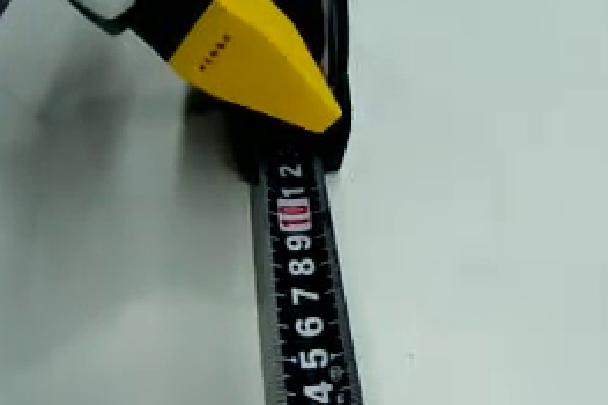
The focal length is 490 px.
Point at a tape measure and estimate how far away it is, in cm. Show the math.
Position in the image: (313, 385)
Opposite edges: (265, 353), (349, 339)
Span in the image = √((349 − 265)² + (353 − 339)²) = 85 px
Real span ≈ 2.3 cm
Depth = focal length × real span ÷ span in the image = 490 × 2.3 ÷ 85 = 13.3 cm
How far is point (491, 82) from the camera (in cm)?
20.9
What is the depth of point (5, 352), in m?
0.15
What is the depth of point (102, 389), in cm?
14.1
